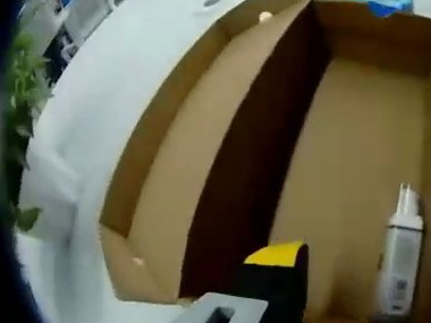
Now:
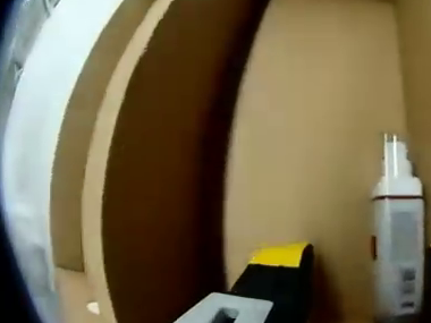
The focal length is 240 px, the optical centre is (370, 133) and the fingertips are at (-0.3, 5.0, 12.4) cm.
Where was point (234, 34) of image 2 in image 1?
[299, 88]
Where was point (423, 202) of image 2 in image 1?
[422, 234]
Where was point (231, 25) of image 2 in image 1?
[298, 82]
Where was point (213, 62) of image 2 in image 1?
[284, 110]
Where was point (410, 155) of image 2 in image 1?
[418, 200]
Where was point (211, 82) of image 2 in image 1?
[281, 124]
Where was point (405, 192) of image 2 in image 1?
[410, 225]
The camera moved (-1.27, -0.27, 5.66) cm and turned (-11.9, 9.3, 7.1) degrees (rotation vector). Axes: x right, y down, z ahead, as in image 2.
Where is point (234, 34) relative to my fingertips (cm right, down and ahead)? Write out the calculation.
Same point in image 1: (299, 88)
Lens distortion: too large to triangulate
Depth ≈ 15.5 cm
Right of the camera ≈ -10.7 cm
Down from the camera ≈ -7.8 cm
Offset = (right, down, depth) - fingertips = (-10.7, -7.8, 15.5) - (-0.3, 5.0, 12.4) = (-10.4, -12.8, 3.1) cm
Between the fingers? no
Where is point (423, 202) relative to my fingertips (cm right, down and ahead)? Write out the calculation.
Same point in image 1: (422, 234)
Lens distortion: too large to triangulate
Depth ≈ 14.5 cm
Right of the camera ≈ 3.4 cm
Down from the camera ≈ 4.4 cm
Offset = (right, down, depth) - fingertips = (3.4, 4.4, 14.5) - (-0.3, 5.0, 12.4) = (3.7, -0.6, 2.1) cm
Between the fingers? no
